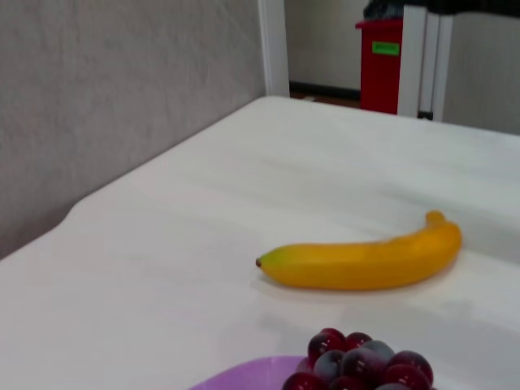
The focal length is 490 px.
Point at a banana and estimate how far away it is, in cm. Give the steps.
Location: (361, 261)
Endpoints: (275, 281), (461, 238)
Size in pixels = sqrt((461 - 275)^2 + (281 - 238)^2) = 191 px
True size ≈ 16.8 cm
Depth = focal length * true size / size in pixels = 490 * 16.8 / 191 = 43.1 cm
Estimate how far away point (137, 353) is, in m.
0.39
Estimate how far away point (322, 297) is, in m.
0.42
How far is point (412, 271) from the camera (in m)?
0.41
